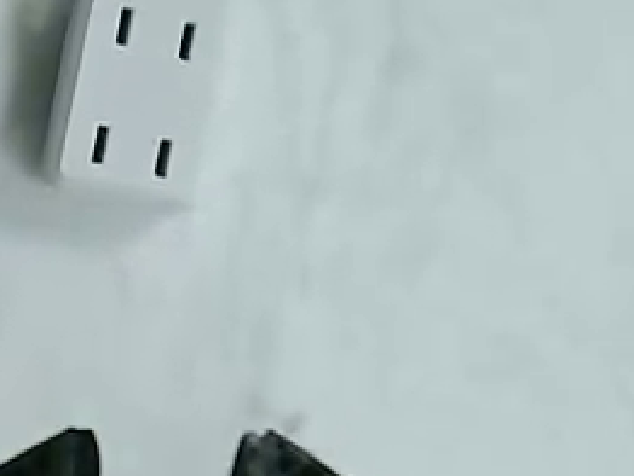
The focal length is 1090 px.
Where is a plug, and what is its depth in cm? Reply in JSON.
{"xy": [139, 76], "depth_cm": 19.8}
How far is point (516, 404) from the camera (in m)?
0.239
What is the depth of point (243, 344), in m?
0.228
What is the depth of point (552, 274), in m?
0.237
